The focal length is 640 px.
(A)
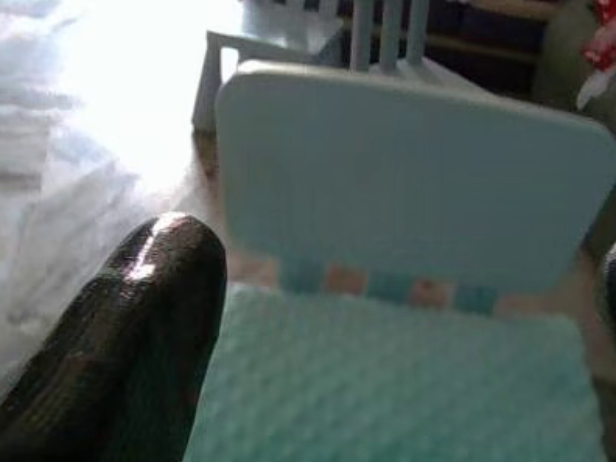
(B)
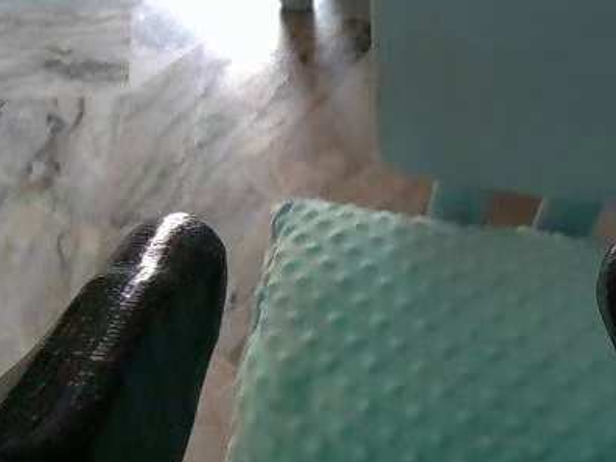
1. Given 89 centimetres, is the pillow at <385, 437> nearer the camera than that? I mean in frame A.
yep
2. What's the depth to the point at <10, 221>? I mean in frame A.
It's roughly 137 centimetres from the lens.
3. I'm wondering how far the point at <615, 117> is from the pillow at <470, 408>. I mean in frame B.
I get 23 centimetres.
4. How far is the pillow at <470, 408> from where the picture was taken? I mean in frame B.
The camera is 38 centimetres from the pillow at <470, 408>.
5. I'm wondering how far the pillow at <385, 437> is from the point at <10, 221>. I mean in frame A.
About 112 centimetres.
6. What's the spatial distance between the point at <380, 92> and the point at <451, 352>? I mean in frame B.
The distance is about 19 centimetres.
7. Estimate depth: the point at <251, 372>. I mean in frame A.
53 centimetres or so.
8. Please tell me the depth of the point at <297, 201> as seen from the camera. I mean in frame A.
About 61 centimetres from the camera.
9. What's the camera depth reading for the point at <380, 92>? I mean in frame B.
The camera is 45 centimetres from the point at <380, 92>.
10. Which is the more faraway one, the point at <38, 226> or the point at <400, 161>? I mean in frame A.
I'd go with the point at <38, 226>.
